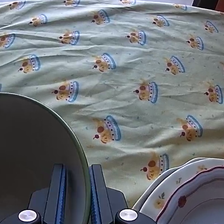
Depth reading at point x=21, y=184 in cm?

around 13.3 centimeters

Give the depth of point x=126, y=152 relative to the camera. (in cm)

around 28.0 centimeters

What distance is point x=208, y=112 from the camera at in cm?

around 32.1 centimeters

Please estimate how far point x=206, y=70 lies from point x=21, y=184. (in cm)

around 34.4 centimeters

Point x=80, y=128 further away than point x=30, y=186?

yes

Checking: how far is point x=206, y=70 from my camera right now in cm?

around 36.6 centimeters

